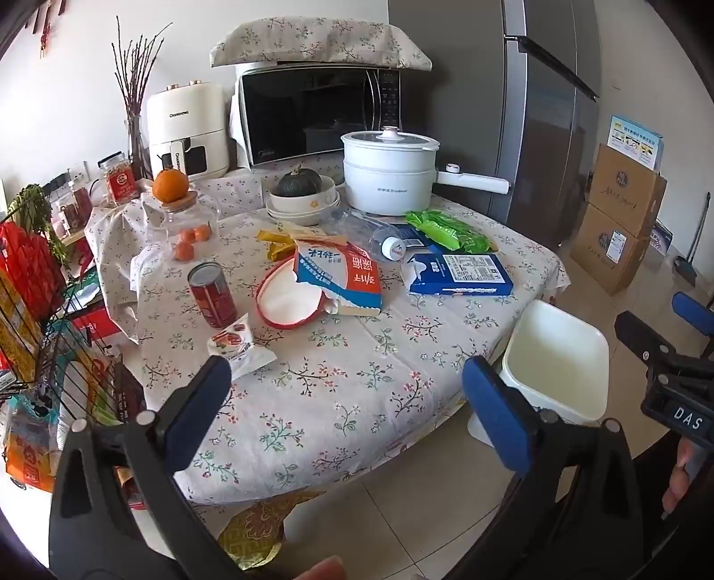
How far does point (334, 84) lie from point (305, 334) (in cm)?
62.4

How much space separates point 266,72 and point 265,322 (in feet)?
1.853

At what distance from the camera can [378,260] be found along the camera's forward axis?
0.488 meters

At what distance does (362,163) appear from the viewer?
1.830 ft

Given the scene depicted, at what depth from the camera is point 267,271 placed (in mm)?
475

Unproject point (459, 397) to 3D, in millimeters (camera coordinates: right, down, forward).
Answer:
(185, 189, 388)

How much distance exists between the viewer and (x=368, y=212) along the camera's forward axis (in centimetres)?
62.7

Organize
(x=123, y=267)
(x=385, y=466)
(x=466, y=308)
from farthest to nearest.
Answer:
(x=123, y=267), (x=385, y=466), (x=466, y=308)

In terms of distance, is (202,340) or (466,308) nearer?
(202,340)

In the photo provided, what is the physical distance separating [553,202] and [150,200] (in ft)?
4.392

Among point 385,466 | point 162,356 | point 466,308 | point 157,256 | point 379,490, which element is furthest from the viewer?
point 157,256

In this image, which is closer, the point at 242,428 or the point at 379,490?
the point at 242,428

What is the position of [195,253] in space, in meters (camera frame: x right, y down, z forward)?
(-0.327, -0.060, 0.534)

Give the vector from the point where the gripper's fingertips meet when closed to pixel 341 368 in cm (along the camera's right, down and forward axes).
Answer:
(-0.5, 7.0, 18.6)

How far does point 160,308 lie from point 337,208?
1.392 feet

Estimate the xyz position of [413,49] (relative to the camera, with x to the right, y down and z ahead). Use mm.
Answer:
(189, -646, 547)

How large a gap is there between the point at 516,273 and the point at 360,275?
1.001 feet

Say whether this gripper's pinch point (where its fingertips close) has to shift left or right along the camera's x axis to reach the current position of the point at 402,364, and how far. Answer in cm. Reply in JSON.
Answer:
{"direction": "right", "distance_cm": 6.9}

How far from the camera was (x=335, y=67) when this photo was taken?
546mm

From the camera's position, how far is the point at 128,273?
600 millimetres

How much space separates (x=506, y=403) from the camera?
7.1 centimetres

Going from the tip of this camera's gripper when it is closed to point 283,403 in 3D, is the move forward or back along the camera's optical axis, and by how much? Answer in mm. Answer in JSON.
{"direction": "forward", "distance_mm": 147}

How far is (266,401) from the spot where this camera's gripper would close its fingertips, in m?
0.201

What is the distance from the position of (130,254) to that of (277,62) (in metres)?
0.634

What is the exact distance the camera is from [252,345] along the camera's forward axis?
1.017 ft

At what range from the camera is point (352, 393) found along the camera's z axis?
287 millimetres
